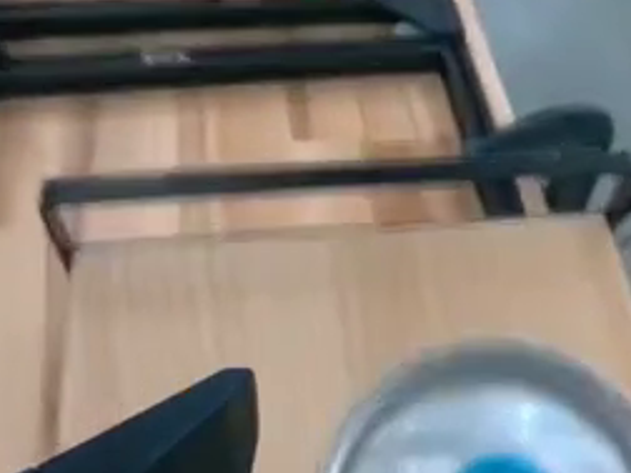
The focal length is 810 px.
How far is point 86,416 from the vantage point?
259 mm

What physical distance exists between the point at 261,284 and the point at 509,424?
17.3cm

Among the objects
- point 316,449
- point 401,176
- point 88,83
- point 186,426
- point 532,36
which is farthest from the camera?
point 532,36

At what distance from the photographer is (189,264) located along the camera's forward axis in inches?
11.46

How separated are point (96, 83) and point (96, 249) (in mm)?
276

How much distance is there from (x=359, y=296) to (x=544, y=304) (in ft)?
0.22

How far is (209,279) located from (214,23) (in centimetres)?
32.9

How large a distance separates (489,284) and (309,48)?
1.034ft

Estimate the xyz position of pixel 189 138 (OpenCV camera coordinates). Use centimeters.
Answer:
(-7.5, -6.0, 52.6)

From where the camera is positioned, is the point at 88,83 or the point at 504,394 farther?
the point at 88,83

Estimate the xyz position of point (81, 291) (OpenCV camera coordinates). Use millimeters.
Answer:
(-75, 19, 286)

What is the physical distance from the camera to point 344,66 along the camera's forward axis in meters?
0.56

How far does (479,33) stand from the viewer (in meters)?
0.57

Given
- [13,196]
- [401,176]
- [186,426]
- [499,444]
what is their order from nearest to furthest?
[186,426] < [499,444] < [401,176] < [13,196]

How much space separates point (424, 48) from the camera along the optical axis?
0.56m

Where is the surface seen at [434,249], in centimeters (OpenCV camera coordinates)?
(4.4, 0.5, 29.5)

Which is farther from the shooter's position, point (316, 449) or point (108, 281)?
point (108, 281)

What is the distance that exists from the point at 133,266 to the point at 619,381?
0.17 m

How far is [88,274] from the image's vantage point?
0.29 m

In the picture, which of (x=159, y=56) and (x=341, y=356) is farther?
(x=159, y=56)

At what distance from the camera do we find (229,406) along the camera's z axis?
9.6 centimetres

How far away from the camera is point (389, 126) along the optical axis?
53.6cm

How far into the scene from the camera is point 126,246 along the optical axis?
0.29 metres
